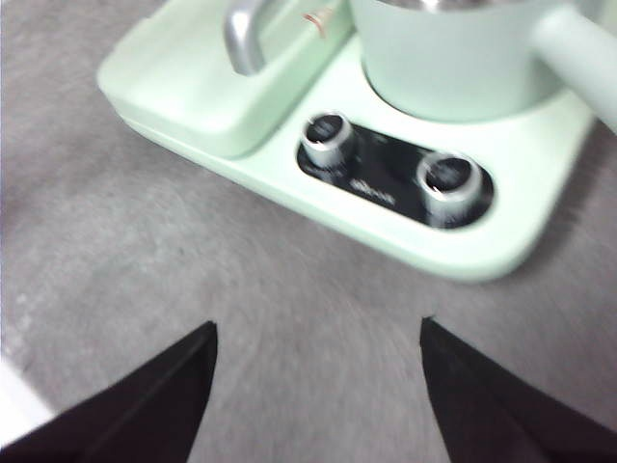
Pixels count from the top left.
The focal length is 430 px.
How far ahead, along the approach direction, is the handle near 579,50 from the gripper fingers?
12.1 cm

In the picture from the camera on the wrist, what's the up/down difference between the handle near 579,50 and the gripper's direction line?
up 7.7 cm

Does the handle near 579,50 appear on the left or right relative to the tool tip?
right

